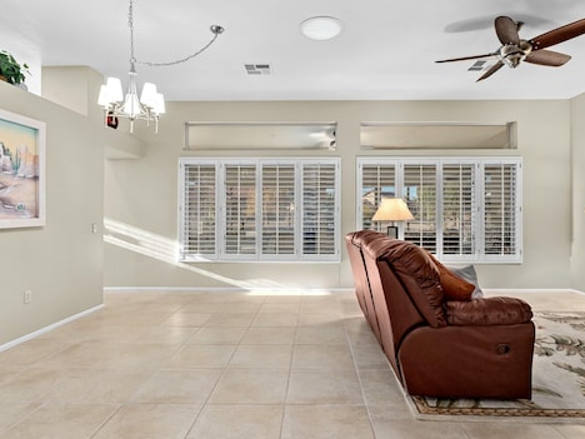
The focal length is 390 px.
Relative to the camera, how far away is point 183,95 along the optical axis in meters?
5.66

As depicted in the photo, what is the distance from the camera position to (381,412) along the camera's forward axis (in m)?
2.32

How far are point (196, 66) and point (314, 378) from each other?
3.61 metres

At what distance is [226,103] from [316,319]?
3.52 metres

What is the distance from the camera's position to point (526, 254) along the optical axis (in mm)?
5756

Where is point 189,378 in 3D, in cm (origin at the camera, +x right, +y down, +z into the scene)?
(-73, 113, 282)

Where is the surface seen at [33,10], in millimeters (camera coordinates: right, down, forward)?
(-2207, -1779, 3315)

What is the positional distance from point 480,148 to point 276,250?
11.3ft

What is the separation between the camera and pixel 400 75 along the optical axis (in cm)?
478

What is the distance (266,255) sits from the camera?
5847 mm

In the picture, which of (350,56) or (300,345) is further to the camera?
(350,56)

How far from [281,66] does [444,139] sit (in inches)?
113

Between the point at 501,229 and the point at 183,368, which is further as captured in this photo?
the point at 501,229

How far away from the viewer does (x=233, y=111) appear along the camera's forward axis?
5.93 m

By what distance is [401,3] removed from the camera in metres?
3.15

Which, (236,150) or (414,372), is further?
(236,150)

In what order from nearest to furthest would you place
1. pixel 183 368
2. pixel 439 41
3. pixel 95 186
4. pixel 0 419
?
pixel 0 419, pixel 183 368, pixel 439 41, pixel 95 186

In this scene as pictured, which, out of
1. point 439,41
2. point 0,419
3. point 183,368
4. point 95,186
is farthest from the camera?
point 95,186

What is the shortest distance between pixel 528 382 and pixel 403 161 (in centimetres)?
387

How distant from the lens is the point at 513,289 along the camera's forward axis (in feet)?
18.9

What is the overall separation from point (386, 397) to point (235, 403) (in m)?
0.95

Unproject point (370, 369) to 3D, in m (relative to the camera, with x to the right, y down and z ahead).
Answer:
(0.59, 1.12, 2.95)

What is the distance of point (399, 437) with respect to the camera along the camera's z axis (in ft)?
6.76
